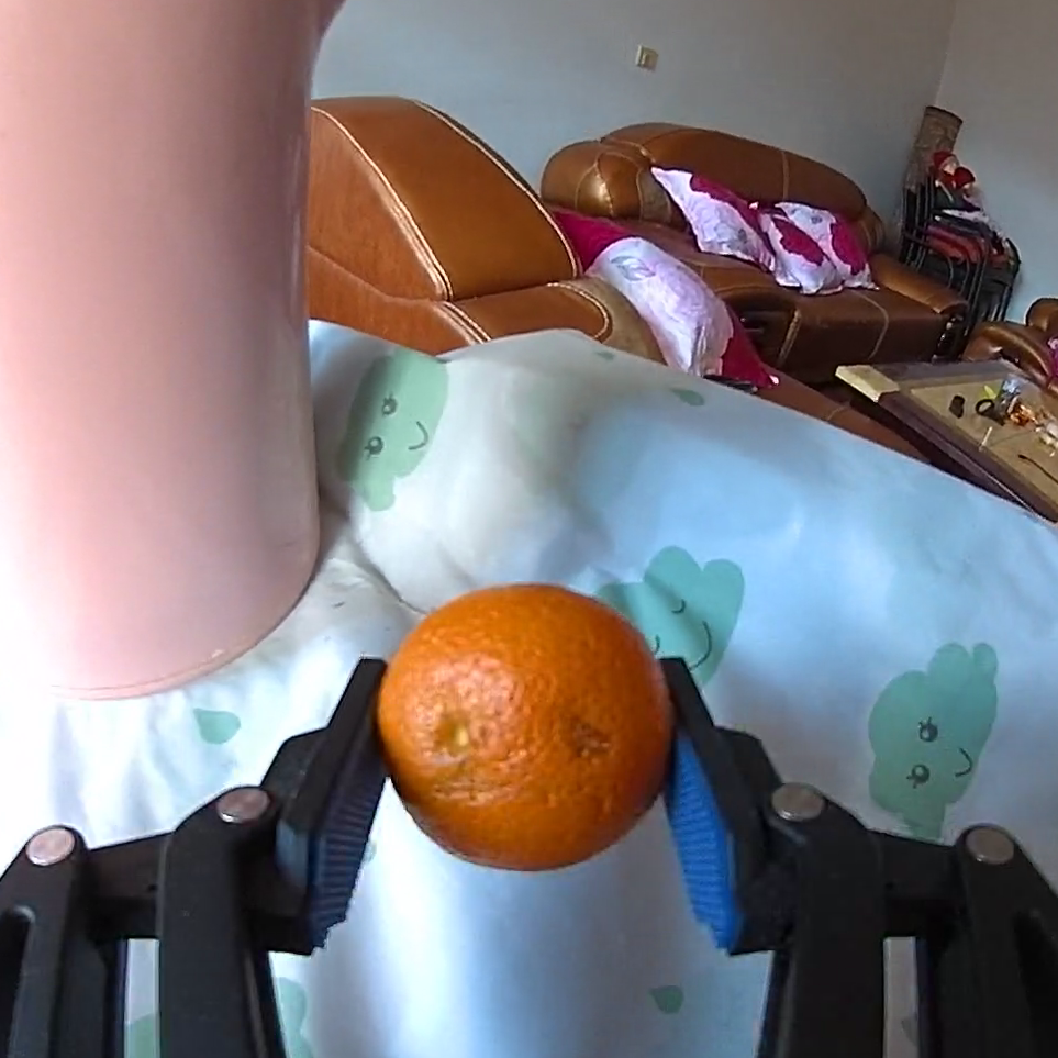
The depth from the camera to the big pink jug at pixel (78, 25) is 7.5 centimeters.
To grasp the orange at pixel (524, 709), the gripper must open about 4.2 centimeters.
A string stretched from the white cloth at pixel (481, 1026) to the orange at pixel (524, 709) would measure 7.3 centimeters.
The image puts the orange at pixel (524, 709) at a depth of 8.8 centimeters.
